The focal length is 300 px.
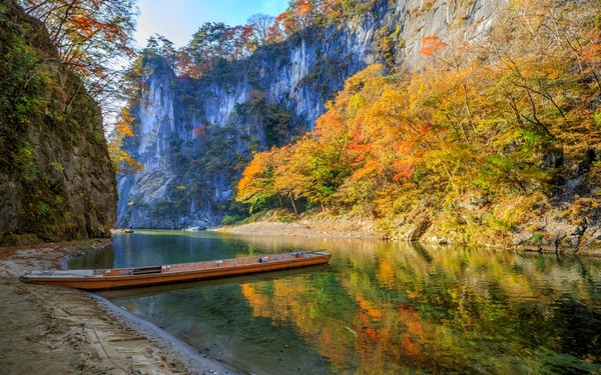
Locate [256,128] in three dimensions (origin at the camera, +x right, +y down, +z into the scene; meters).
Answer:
(-7.71, -10.46, 52.88)

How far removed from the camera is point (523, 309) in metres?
6.17

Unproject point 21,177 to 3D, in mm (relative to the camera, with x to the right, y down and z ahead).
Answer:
(-11950, -429, 12797)

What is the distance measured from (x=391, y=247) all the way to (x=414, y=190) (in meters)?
7.02

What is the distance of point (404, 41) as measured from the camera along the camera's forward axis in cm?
3766

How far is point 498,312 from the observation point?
606 centimetres

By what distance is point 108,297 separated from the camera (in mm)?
7988

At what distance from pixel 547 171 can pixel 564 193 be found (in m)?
1.18

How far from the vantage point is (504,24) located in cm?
1997

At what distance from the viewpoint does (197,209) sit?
5256 centimetres

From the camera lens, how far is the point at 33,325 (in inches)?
180

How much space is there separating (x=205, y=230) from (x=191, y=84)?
36.9 metres

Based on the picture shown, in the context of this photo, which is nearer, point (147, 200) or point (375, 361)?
point (375, 361)

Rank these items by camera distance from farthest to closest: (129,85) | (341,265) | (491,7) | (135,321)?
(491,7) → (129,85) → (341,265) → (135,321)

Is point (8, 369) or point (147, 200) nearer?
point (8, 369)

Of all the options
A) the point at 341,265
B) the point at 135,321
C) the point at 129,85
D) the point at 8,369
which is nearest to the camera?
the point at 8,369

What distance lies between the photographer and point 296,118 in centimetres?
5244

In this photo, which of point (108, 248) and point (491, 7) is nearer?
point (108, 248)

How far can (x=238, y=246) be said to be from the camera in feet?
68.5

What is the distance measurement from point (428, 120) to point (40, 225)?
68.6 ft

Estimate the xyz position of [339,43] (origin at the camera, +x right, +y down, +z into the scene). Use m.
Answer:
(6.17, -23.07, 47.78)

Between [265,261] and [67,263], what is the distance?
8010 mm

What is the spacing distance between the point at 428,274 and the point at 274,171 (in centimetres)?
2899
